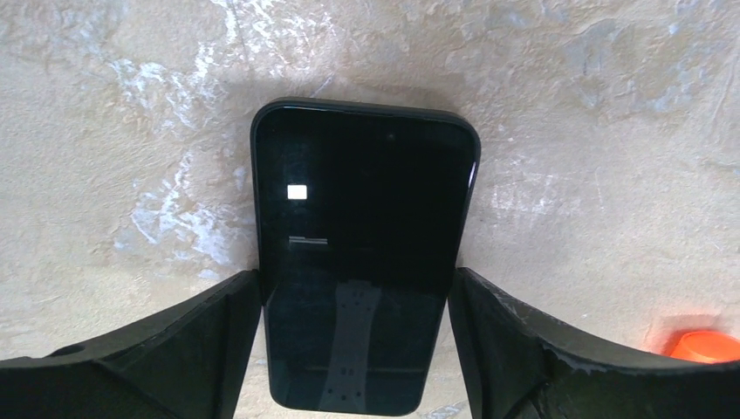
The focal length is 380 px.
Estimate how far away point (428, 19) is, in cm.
10.7
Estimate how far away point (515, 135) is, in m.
0.12
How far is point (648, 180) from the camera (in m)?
0.13
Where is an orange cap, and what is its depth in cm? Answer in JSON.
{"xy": [708, 346], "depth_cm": 15.8}
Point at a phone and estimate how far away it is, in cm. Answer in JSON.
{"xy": [363, 168], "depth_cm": 12.1}
